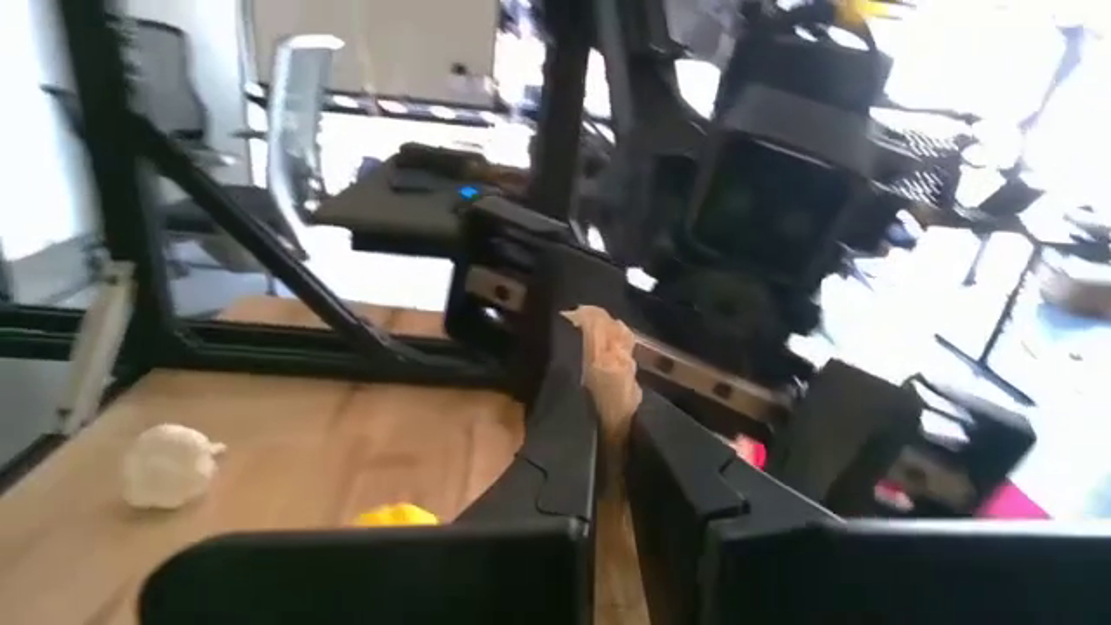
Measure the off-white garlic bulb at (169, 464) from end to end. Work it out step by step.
Actual size ≈ 5.9 cm
Edges: (150, 508), (186, 427)
Apparent size = √((186 - 150)² + (508 - 427)²) = 89 px
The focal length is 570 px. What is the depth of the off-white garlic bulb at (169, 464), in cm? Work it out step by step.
Distance = focal length · actual size / apparent size = 570 · 5.9 / 89 = 37.8 cm
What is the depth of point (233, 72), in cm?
293.5
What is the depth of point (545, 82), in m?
0.45
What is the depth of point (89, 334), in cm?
47.3
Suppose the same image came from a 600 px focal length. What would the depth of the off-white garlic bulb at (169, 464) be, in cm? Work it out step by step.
Distance = focal length · actual size / apparent size = 600 · 5.9 / 89 = 39.8 cm
